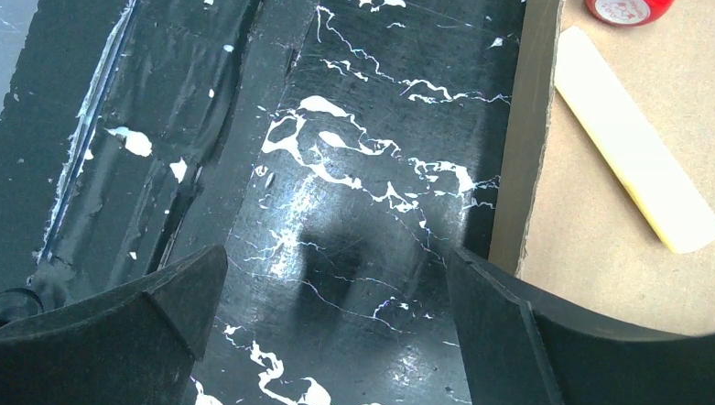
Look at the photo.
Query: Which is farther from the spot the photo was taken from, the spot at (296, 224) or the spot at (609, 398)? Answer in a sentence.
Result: The spot at (296, 224), it's more distant.
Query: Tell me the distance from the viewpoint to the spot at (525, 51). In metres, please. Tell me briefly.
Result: Somewhere near 0.194 meters.
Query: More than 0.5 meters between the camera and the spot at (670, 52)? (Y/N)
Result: N
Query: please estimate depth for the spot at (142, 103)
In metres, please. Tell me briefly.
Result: Close to 0.227 meters.
